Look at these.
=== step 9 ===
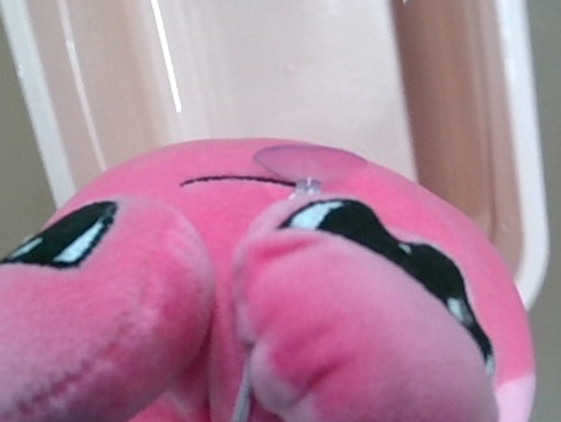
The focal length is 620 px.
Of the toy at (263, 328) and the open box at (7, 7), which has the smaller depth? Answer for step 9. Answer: the toy
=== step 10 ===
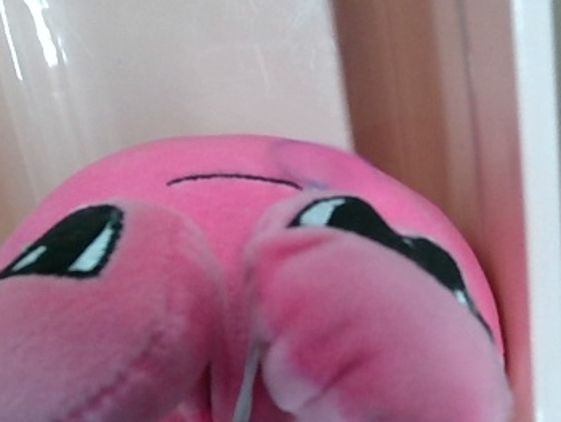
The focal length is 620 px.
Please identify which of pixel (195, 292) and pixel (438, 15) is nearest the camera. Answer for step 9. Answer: pixel (195, 292)
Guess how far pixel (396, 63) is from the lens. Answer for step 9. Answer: 418mm
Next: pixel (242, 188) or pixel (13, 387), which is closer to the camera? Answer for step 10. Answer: pixel (13, 387)
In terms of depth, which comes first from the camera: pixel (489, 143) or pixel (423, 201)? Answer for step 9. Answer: pixel (423, 201)
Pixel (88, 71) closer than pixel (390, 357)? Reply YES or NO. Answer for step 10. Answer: NO
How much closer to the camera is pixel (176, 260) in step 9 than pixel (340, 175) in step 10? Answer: 51mm
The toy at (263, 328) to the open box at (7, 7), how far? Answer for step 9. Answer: 252mm
